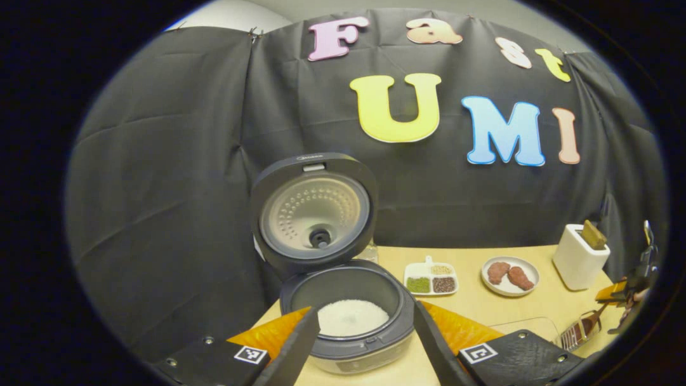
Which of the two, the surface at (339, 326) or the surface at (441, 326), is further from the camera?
surface at (339, 326)

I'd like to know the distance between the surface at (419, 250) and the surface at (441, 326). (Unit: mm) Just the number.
692

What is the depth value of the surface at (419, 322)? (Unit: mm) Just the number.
106

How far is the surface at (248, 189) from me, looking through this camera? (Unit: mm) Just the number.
849

